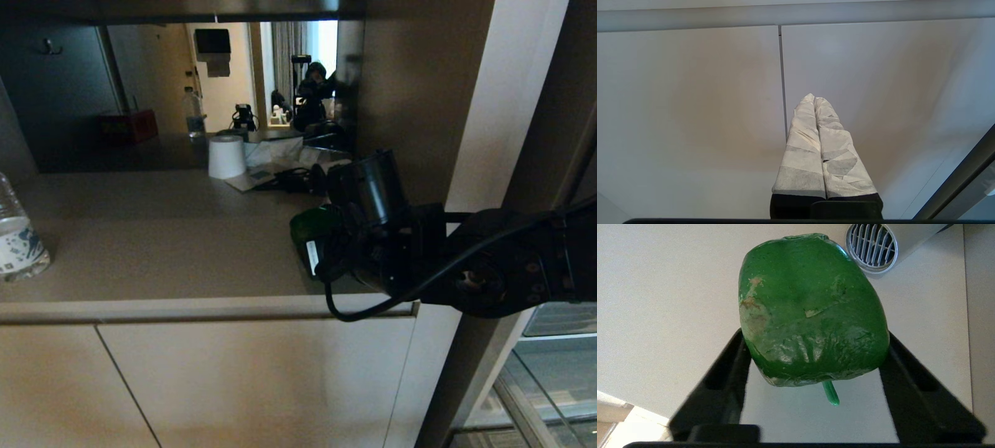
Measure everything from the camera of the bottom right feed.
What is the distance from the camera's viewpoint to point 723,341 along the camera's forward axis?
0.18 metres

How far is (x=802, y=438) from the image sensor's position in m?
0.15

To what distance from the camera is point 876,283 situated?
0.712 ft

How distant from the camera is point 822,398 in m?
0.16
